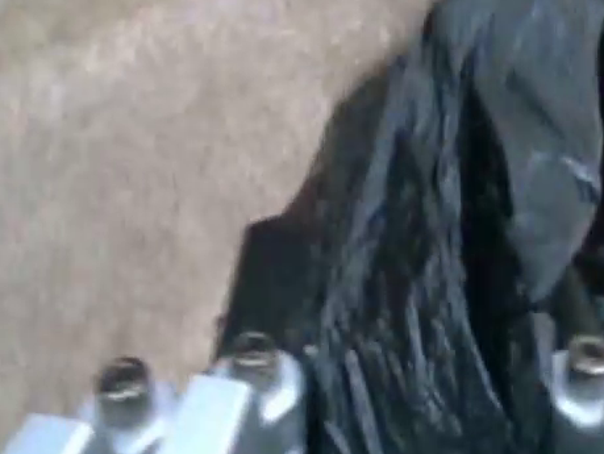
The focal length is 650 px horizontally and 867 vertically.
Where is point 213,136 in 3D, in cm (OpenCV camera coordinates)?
(-5.7, -4.5, 42.8)

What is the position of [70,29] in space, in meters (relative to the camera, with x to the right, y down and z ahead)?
(-0.143, -0.092, 0.408)

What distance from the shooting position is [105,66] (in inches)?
16.12

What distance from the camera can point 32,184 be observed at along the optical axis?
356 mm

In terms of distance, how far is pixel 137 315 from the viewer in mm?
356

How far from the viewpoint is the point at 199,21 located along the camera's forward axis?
463 millimetres

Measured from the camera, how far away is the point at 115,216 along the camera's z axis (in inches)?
14.65

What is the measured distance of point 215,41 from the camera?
1.521 ft

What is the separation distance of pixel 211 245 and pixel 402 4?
302 millimetres

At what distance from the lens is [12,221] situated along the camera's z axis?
1.125 ft

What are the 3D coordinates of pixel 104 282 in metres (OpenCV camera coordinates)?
(-0.105, 0.022, 0.353)

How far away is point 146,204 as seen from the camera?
385mm

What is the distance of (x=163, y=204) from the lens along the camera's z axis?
0.391 m
